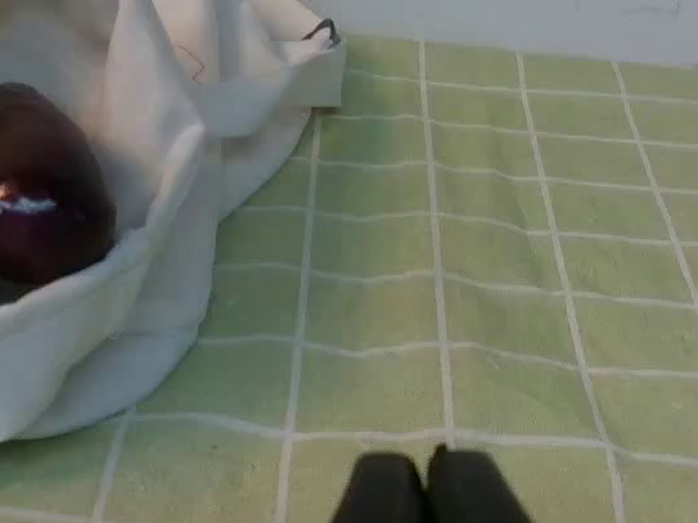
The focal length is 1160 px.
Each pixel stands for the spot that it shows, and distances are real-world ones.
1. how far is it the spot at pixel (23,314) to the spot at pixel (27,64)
Around 17.1 cm
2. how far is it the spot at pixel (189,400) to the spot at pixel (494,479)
Around 26.7 cm
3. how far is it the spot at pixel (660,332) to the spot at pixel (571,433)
Around 6.9 cm
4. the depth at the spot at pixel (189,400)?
Around 36.6 cm
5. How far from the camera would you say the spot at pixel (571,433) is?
Around 36.7 cm
